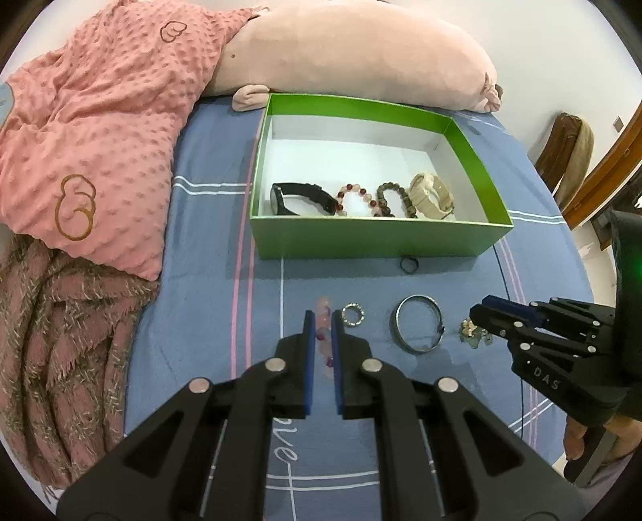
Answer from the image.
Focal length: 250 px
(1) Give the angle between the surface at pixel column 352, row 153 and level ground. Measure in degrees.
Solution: roughly 0 deg
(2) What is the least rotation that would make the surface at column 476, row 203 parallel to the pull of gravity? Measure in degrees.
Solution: roughly 8 deg
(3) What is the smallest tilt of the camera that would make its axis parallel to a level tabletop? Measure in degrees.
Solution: roughly 64 deg
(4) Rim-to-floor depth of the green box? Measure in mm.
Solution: roughly 70 mm
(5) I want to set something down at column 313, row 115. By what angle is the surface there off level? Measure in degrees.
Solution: roughly 86 deg
